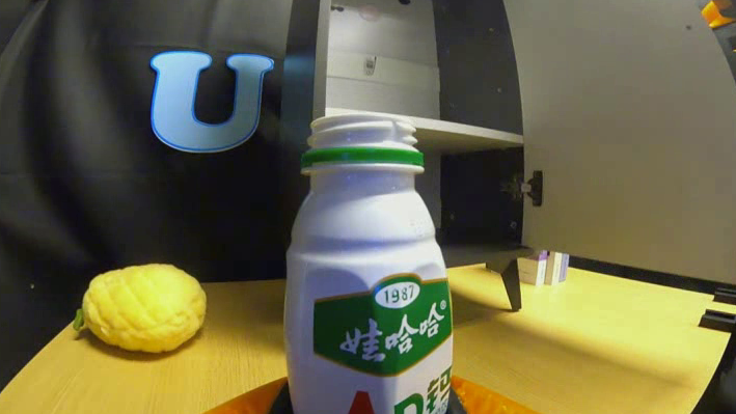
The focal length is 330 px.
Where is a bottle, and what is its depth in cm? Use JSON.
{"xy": [369, 341], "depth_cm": 8.1}
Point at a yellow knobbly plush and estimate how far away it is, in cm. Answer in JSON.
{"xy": [142, 305], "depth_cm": 31.9}
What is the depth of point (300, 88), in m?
0.421
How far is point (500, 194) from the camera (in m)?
0.540
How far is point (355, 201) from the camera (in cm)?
8.7
